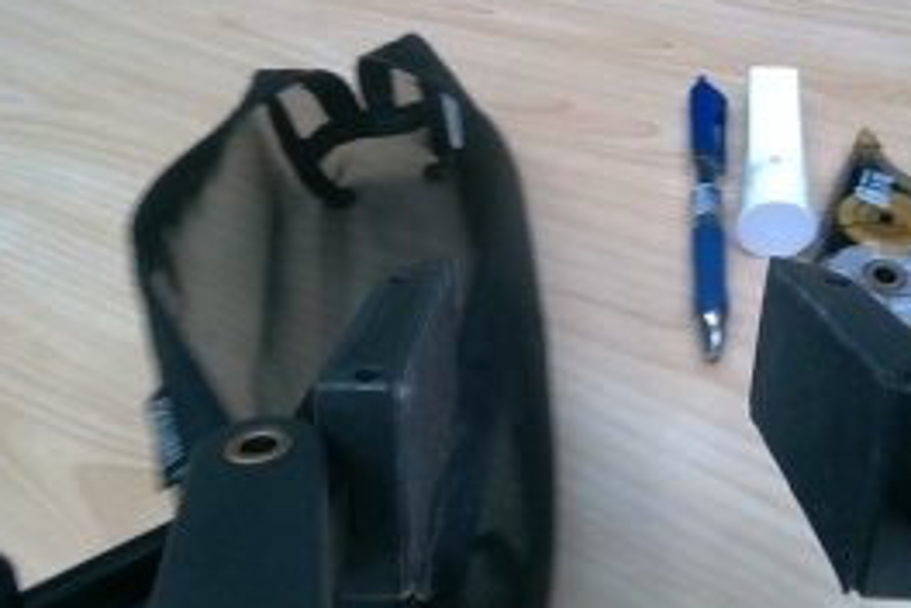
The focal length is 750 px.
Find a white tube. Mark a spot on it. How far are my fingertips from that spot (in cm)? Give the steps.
Where the fingertips would meet: at (593, 330), depth ≈ 11.2 cm
White tube: at (778, 160), depth ≈ 26.1 cm
Ahead = object depth - fingertip depth = 26.1 - 11.2 = 14.9 cm
Right of the fingertips ≈ 7.6 cm
Down from the fingertips ≈ -5.0 cm
Straight-line distance = √(ahead² + right² + down²) = √(14.9² + 7.6² + (-5.0)²) = 17.5 cm
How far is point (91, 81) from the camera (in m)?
0.383
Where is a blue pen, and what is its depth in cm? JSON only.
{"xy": [705, 212], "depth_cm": 26.6}
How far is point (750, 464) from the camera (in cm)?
21.3
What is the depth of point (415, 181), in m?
0.299
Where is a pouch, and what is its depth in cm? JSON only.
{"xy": [336, 288], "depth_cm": 26.5}
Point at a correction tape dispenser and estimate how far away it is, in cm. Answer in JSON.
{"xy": [892, 240], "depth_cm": 24.5}
